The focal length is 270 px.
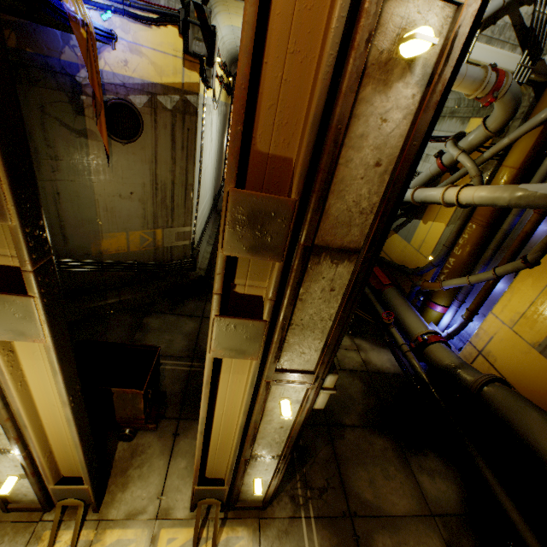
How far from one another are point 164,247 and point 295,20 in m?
7.08

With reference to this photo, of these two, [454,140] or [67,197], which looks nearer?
[67,197]

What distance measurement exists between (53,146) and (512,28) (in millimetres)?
10047

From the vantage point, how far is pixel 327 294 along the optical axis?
7.57 feet

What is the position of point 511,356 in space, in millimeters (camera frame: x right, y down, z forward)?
(5742, 2010, 6598)

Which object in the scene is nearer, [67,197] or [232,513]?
[232,513]

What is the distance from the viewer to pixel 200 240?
33.6 ft

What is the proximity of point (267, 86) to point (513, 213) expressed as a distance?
828 cm

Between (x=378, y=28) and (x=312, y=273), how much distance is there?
1.51 meters

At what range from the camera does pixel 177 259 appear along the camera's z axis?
323 inches

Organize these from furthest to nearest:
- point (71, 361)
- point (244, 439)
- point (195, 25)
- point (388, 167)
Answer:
1. point (195, 25)
2. point (244, 439)
3. point (71, 361)
4. point (388, 167)

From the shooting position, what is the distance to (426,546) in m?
4.28

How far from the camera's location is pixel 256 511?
424 centimetres

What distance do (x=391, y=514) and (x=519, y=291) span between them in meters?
5.73

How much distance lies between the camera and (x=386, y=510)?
4594mm

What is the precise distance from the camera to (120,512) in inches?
154

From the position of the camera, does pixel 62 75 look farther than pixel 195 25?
No

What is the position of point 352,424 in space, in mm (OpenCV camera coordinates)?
(1687, 3219, 5836)

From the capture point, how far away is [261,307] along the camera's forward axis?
8.00 feet

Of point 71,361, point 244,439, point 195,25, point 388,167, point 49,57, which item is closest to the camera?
point 388,167

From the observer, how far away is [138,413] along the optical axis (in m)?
4.35

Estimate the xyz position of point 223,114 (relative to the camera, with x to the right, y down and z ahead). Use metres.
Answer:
(-2.39, -7.57, 13.05)

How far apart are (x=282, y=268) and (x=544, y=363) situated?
23.8ft
